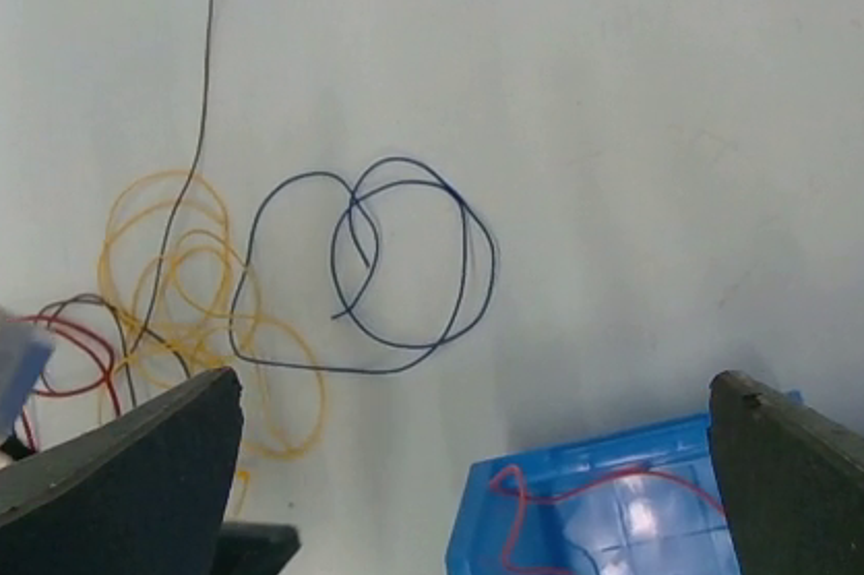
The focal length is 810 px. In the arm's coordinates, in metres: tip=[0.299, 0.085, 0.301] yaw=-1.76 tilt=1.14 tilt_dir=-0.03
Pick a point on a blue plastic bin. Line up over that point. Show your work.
Blue plastic bin: at (637, 536)
Where the gripper would land: (653, 439)
Offset right in the image ≈ -0.018 m
Offset up in the image ≈ -0.045 m
Image right, in the arm's axes = (cos(yaw), sin(yaw)) = (cos(-1.76), sin(-1.76)) = (-0.188, -0.982)
Image up, in the arm's axes = (-sin(yaw), cos(yaw)) = (0.982, -0.188)
Move = offset right × image right + offset up × image up = -0.018 × (-0.188, -0.982) + (-0.045) × (0.982, -0.188) = (-0.041, 0.026) m
Target = tip + move = (0.299, 0.085) + (-0.041, 0.026) = (0.258, 0.111) m
Distance to move = √((-0.041)² + 0.026²) = 0.049 m
Lined up to begin with (within 0.02 m)? 0.049 ≥ 0.02, so no
